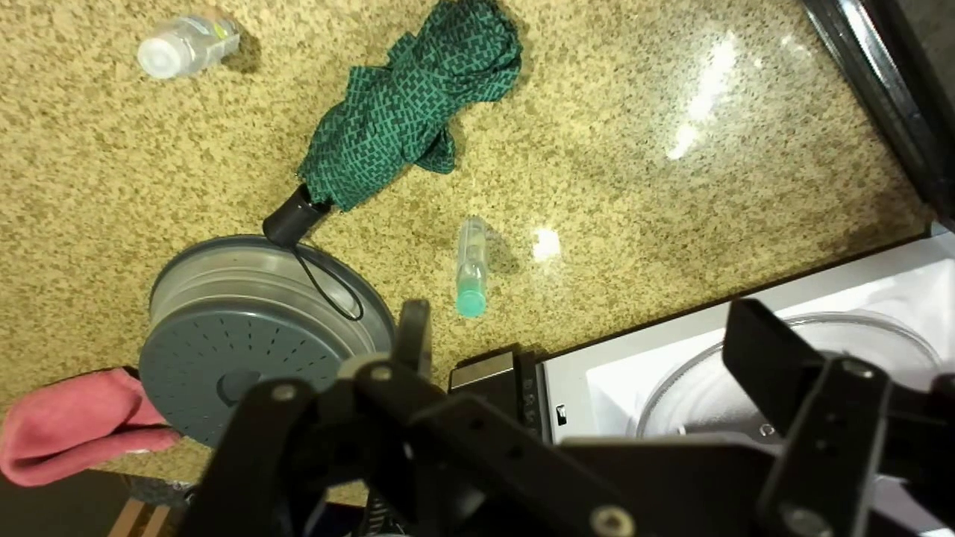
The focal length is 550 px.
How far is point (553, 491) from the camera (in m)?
0.07
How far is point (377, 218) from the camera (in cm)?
51.5
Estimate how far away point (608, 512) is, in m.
0.07
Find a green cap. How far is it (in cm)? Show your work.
Location: (471, 303)
Endpoints: (471, 278), (471, 317)
Span in pixels = 317 - 278 = 39 px
Real span: about 3.1 cm
Distance = focal length * real span / span in pixels = 550 * 3.1 / 39 = 43.7 cm
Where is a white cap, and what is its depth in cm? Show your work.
Location: (161, 58)
Endpoints: (142, 66), (186, 45)
Span in pixels = sqrt((186 - 142)^2 + (66 - 45)^2) = 49 px
Real span: about 3.0 cm
Distance = focal length * real span / span in pixels = 550 * 3.0 / 49 = 33.7 cm
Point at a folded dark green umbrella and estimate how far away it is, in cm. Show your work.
Location: (409, 112)
Endpoints: (307, 191), (518, 31)
Span in pixels = sqrt((518 - 307)^2 + (191 - 31)^2) = 265 px
Real span: about 20.2 cm
Distance = focal length * real span / span in pixels = 550 * 20.2 / 265 = 41.9 cm
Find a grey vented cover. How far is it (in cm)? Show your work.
Location: (202, 365)
Endpoints: (141, 381), (348, 267)
Span in pixels = sqrt((348 - 141)^2 + (381 - 267)^2) = 236 px
Real span: about 22.1 cm
Distance = focal length * real span / span in pixels = 550 * 22.1 / 236 = 51.5 cm
